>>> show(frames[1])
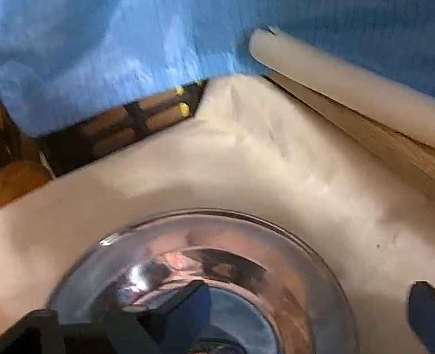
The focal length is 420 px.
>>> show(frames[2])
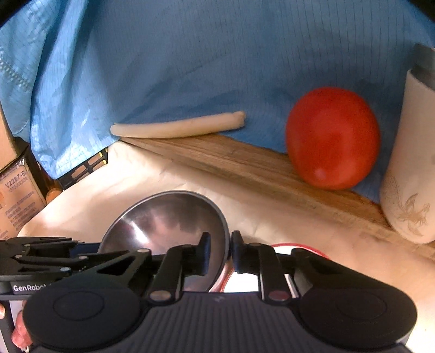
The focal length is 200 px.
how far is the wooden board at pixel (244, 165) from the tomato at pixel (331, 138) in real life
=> Approximately 0.085 m.
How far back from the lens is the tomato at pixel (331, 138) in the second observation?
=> Close to 0.104 m.
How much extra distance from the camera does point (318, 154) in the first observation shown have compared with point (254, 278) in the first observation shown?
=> I'd say 0.039 m.
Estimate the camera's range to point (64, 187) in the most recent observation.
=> I'd say 0.310 m.
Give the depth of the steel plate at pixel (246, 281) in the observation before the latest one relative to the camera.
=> 0.212 m.
